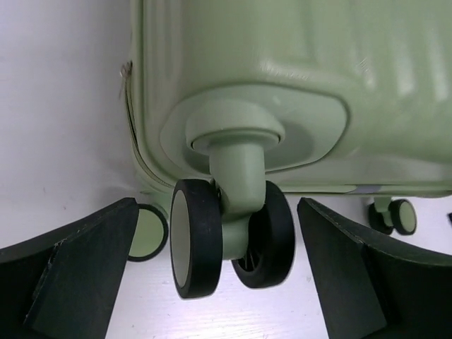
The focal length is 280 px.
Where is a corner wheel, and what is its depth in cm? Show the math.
Pixel: (150, 240)
Edge pixels: (145, 260), (156, 207)
Size in the image = √((156 - 145)² + (260 - 207)²) = 54 px
Actual size ≈ 5.4 cm
Depth = focal length × actual size / size in the image = 280 × 5.4 / 54 = 28.0 cm
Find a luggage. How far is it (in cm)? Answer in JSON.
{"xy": [309, 97], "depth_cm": 11.7}
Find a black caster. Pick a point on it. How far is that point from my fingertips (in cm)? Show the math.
Where the fingertips would meet: pixel (217, 203), depth ≈ 14.9 cm
Black caster: pixel (264, 268), depth ≈ 12.7 cm
Forward = object depth - fingertip depth = 12.7 - 14.9 = -2.2 cm
Right of the fingertips ≈ 2.3 cm
Down from the fingertips ≈ 2.7 cm
Total distance = √(forward² + right² + down²) = √((-2.2)² + 2.3² + 2.7²) = 4.2 cm
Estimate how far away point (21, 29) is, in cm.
30.3
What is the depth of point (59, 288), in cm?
8.4
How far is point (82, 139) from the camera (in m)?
0.305
